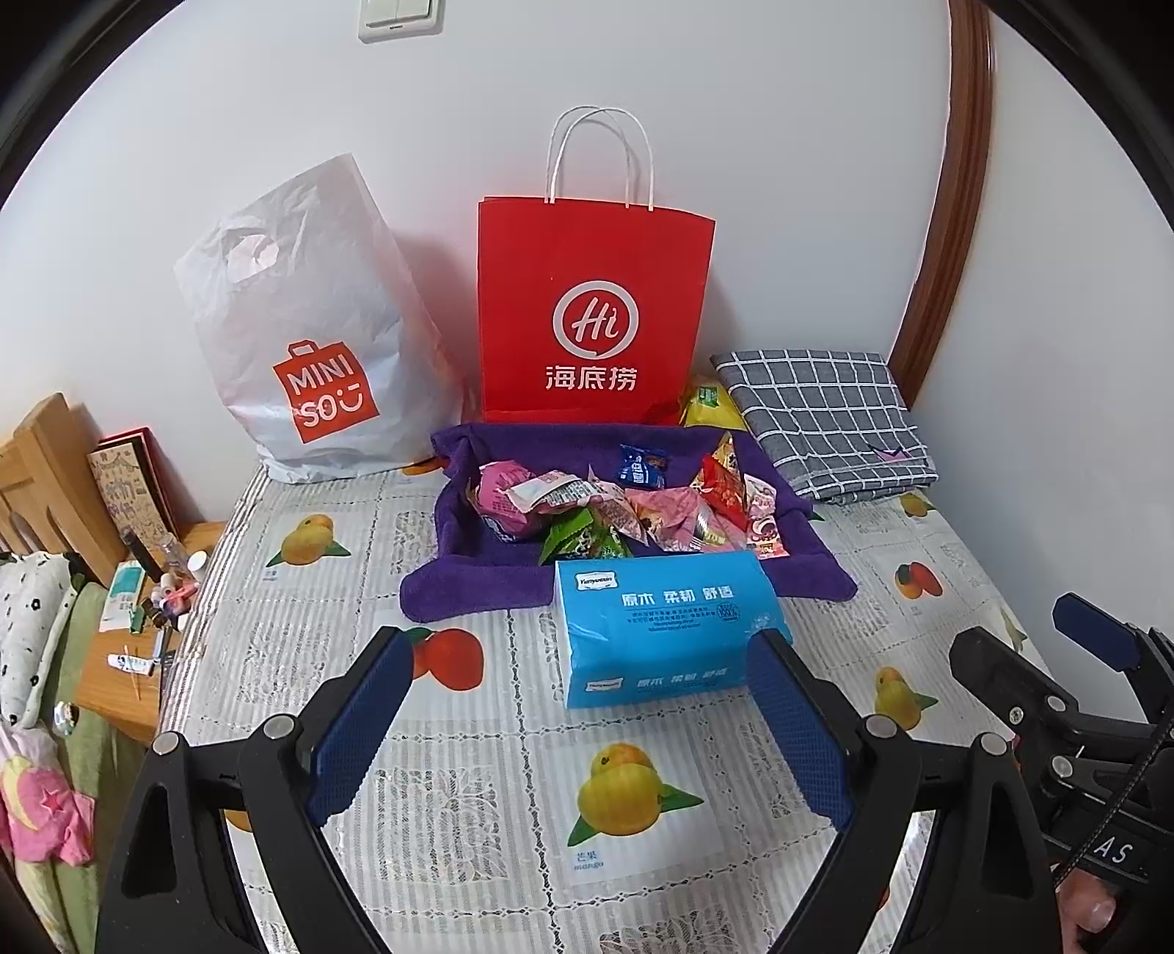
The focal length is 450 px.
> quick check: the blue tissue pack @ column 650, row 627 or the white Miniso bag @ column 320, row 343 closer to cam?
the blue tissue pack
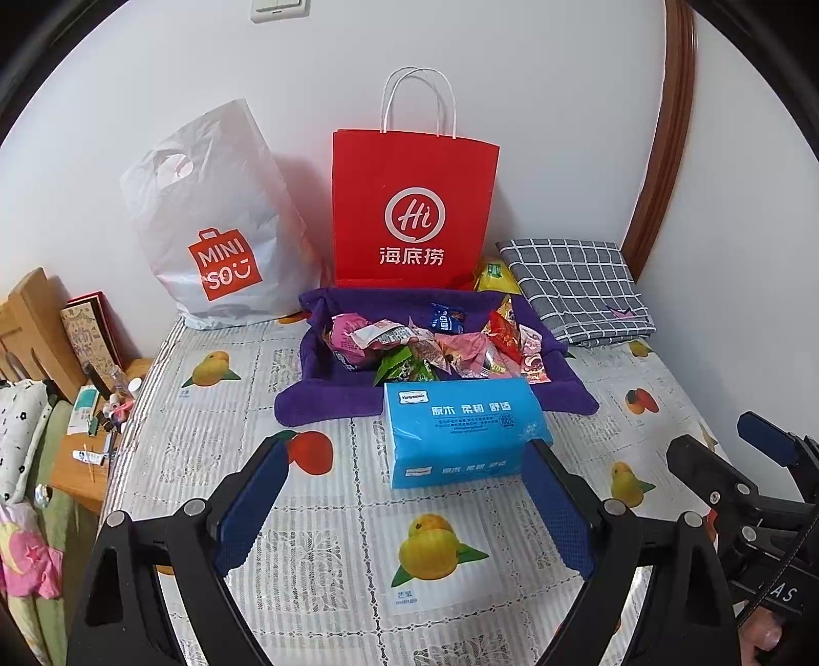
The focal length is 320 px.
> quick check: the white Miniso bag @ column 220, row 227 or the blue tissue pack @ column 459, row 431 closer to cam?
the blue tissue pack
